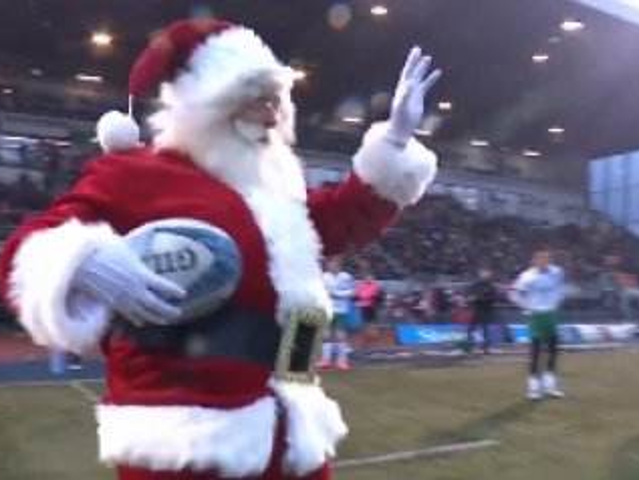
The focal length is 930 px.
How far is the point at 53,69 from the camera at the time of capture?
91.3ft

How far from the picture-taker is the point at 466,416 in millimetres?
8457

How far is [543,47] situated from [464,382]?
53.8 ft

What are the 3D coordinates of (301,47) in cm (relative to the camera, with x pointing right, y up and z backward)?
(-49, 516, -2499)

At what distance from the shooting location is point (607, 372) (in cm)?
1311

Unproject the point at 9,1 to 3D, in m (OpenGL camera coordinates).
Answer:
(-7.05, 5.43, -20.77)

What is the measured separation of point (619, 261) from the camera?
36.3m

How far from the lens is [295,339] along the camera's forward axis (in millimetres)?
2231

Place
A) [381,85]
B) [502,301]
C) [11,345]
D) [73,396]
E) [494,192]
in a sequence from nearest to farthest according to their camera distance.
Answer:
[73,396]
[11,345]
[502,301]
[381,85]
[494,192]

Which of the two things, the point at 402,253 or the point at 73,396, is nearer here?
the point at 73,396

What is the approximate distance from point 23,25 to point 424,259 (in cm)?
1402

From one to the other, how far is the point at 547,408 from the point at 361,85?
21029 millimetres

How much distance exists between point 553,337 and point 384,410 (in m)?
2.65

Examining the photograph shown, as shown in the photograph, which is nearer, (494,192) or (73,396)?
(73,396)

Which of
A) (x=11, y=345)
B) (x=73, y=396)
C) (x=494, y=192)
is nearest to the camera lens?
(x=73, y=396)

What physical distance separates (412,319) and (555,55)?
8925 mm

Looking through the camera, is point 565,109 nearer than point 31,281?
No

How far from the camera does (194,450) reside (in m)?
2.03

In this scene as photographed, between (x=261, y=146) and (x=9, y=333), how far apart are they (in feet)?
58.8

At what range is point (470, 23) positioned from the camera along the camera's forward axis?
23.6m

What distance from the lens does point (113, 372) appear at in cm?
218

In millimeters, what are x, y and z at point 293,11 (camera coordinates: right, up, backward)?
(-630, 5436, -22148)

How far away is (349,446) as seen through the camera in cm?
681
